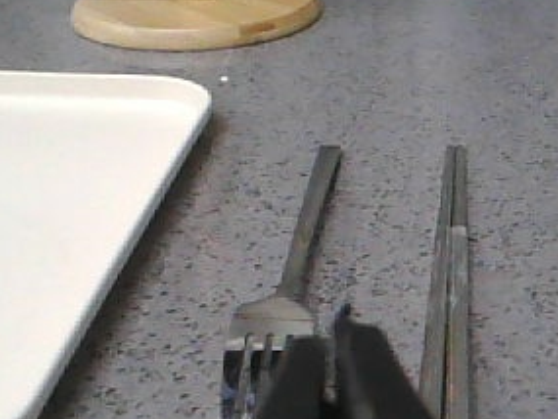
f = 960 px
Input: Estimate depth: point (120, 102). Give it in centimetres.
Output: 44.7 cm
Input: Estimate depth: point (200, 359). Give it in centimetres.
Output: 28.0 cm
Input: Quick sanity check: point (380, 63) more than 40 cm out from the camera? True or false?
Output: true
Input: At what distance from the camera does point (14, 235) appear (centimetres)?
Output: 34.6 cm
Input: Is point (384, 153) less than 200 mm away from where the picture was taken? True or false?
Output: false
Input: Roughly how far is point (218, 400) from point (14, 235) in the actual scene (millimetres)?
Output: 120 mm
